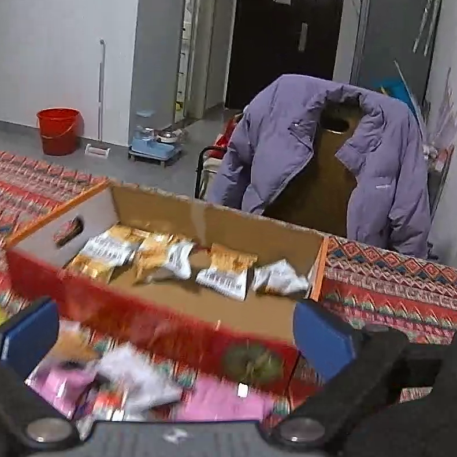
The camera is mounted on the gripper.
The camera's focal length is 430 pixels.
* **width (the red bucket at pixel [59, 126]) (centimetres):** 29.6
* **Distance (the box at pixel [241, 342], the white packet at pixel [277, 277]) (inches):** 6.5
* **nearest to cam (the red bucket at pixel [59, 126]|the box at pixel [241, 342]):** box
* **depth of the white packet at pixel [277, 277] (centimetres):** 50.7
